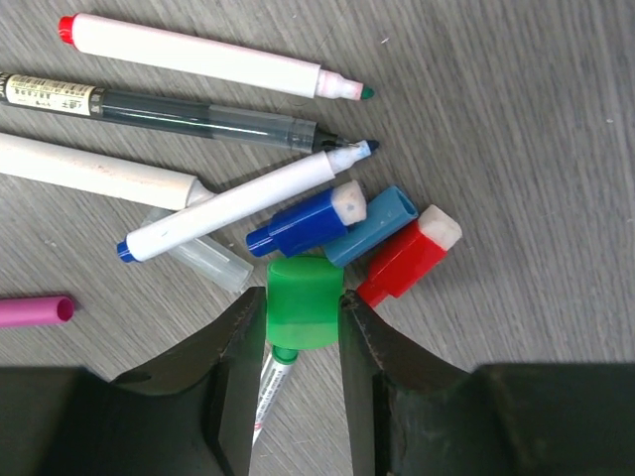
Does the gap between the lens and the spot at x=315, y=182 exceed 2.2in?
1: Yes
2: No
=> 1: Yes
the depth at the spot at x=204, y=201?
1: 5in
2: 3in
=> 1: 5in
Let me know the depth of the spot at x=18, y=87.
1: 1in
2: 2in
3: 5in
=> 3: 5in
Estimate how far the spot at x=18, y=87 lies from the spot at x=391, y=347 in the physical scene.
1: 3in
2: 8in
3: 5in
=> 3: 5in
Checking: how far is the spot at x=99, y=53 from my camera right now?
1: 5in
2: 2in
3: 1in
=> 1: 5in
If I'm looking through this camera, how far away is the spot at x=86, y=190?
1: 9in
2: 5in
3: 14in
=> 2: 5in
What distance is the spot at x=391, y=347 from the camera at?
1: 4in
2: 17in
3: 37in
4: 8in
=> 1: 4in
What's the distance to the spot at x=95, y=149 from the camera position?
1: 3in
2: 5in
=> 2: 5in
